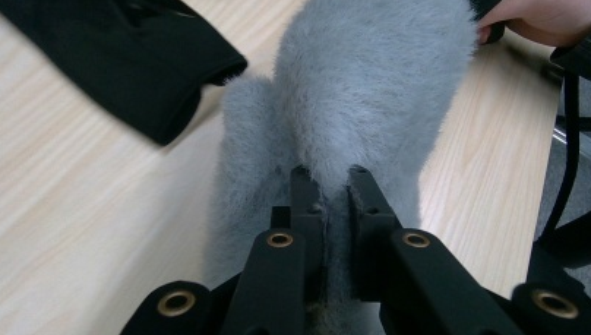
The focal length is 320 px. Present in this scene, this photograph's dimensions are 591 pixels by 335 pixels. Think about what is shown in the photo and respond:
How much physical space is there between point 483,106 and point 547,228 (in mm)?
266

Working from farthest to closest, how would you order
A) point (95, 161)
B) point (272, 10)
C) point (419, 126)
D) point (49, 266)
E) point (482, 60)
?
point (482, 60)
point (272, 10)
point (95, 161)
point (49, 266)
point (419, 126)

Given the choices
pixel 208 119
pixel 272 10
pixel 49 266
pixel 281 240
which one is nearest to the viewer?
pixel 281 240

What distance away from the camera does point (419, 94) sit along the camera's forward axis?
0.145 m

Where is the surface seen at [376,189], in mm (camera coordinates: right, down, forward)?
(24, 6, 92)

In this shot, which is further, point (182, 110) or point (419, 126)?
point (182, 110)

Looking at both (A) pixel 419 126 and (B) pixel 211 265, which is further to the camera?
(B) pixel 211 265

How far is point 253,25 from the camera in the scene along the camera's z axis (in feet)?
0.840

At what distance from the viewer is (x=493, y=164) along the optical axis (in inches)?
9.87

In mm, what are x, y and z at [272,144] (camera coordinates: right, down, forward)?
(-11, -11, 153)

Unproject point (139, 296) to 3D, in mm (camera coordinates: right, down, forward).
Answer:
(-84, 70, 170)

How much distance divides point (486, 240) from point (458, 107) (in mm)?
112

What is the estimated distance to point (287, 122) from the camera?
0.147 metres

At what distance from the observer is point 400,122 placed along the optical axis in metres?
0.139

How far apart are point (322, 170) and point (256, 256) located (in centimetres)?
5.4

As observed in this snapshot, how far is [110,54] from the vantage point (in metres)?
0.195

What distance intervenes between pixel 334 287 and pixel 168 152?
0.151 meters

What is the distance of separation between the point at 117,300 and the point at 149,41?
0.503 feet

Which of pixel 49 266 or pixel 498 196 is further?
pixel 498 196

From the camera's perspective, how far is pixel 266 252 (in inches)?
2.68

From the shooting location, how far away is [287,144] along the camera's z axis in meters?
0.147

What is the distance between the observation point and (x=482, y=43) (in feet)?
0.955

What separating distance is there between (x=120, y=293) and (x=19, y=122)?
12.2cm
